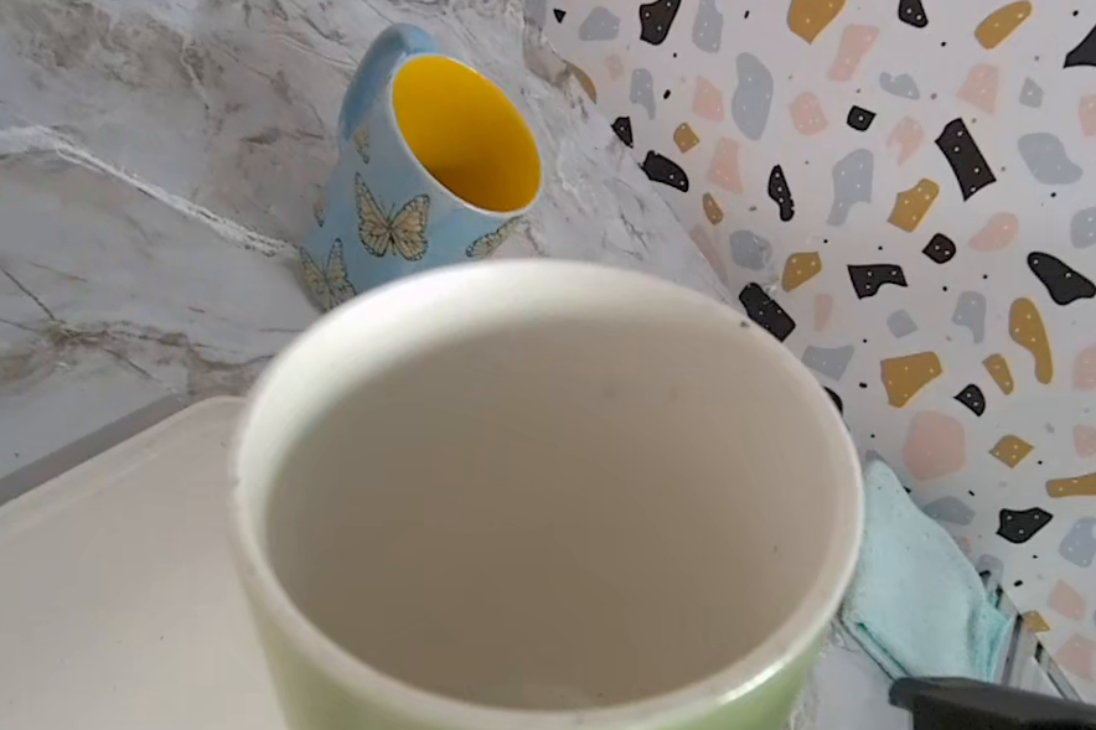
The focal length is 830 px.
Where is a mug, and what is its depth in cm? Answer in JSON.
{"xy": [432, 105], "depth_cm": 40.6}
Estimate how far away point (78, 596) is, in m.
0.320
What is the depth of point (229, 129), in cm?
45.4
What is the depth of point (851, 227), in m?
0.687
